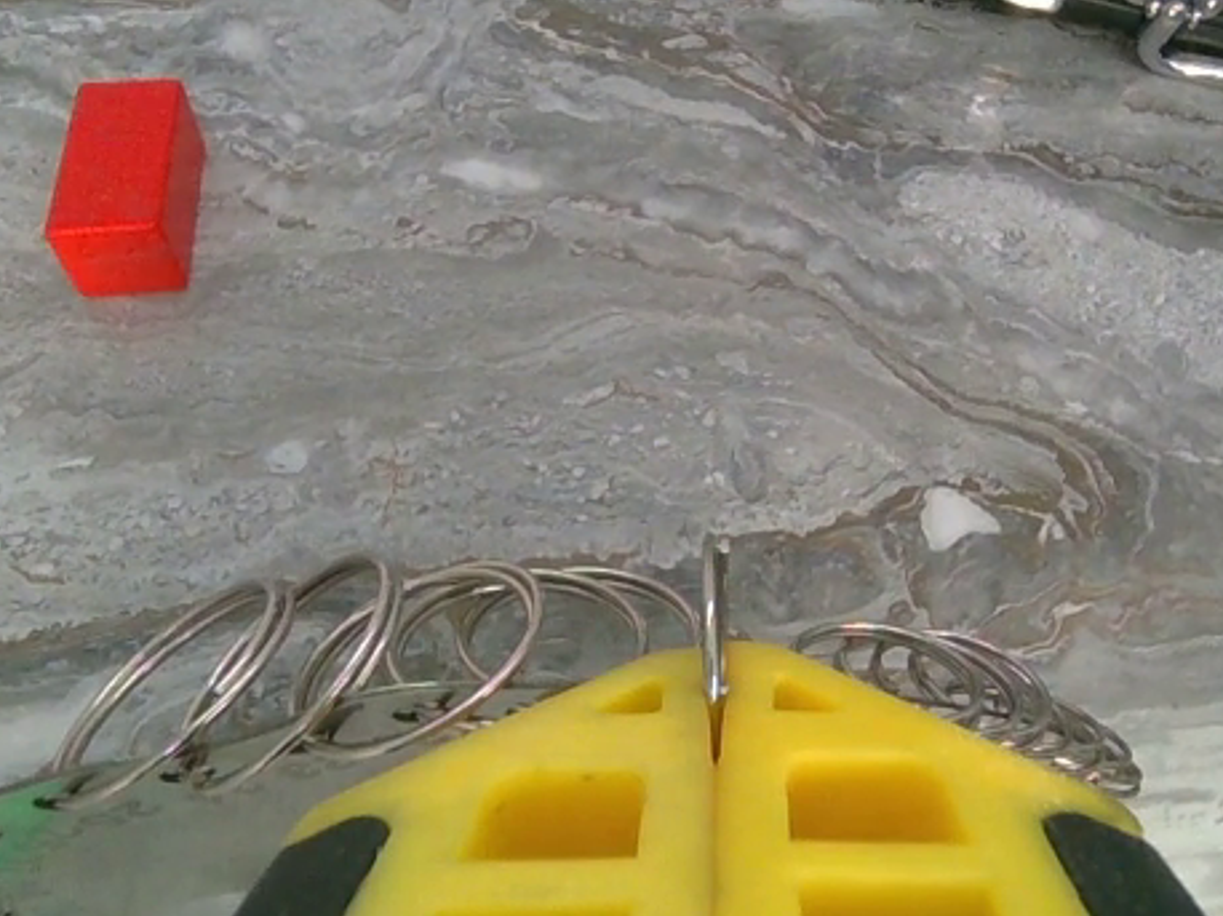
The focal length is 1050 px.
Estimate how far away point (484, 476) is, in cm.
28.0
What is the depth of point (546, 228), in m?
0.333
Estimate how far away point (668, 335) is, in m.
0.313
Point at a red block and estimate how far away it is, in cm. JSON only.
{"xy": [124, 188], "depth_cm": 28.8}
